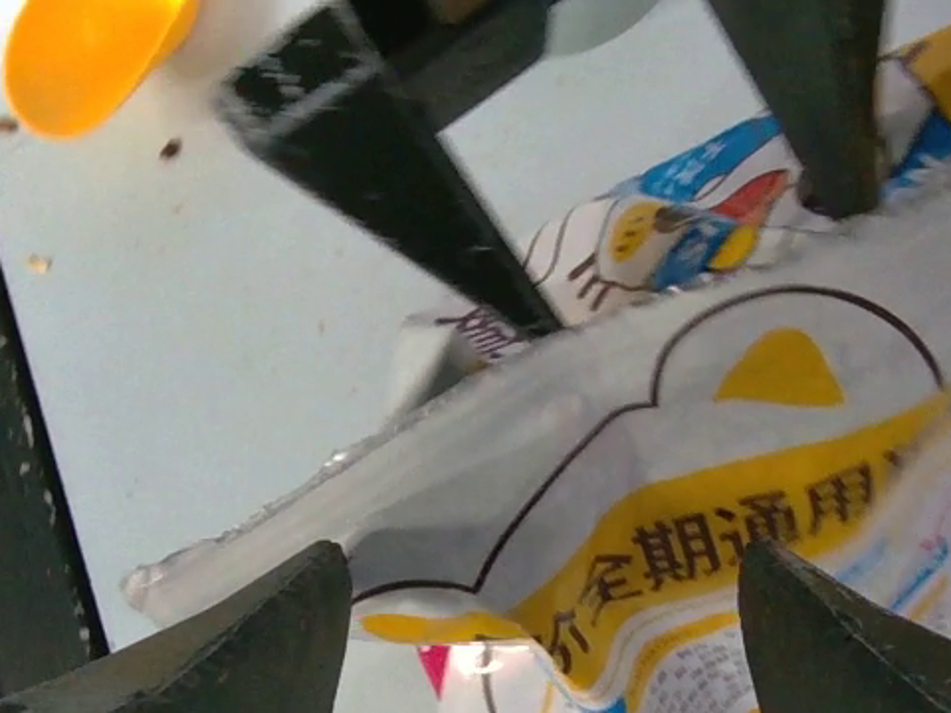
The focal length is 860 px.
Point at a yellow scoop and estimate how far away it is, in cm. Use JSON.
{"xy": [102, 28], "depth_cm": 38.8}
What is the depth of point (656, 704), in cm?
19.8
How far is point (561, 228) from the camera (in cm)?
29.2
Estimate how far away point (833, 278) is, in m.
0.15
